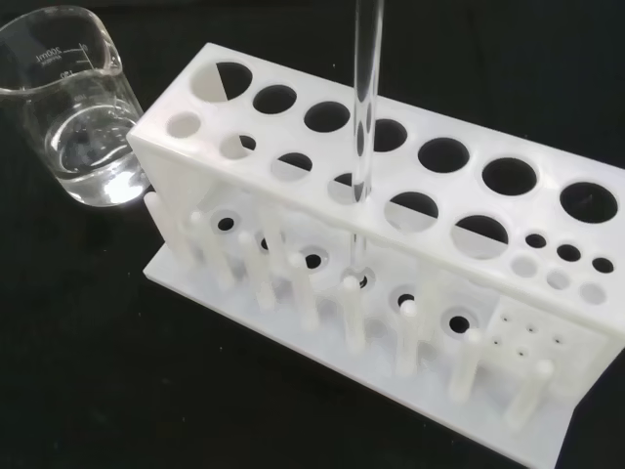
is the white test tube rack at (391, 243) closer than 0.2 m to the camera
Return a boolean.

false

From the camera's viewpoint, is pixel (598, 46) closer in than pixel (474, 126)? Return a boolean.

false

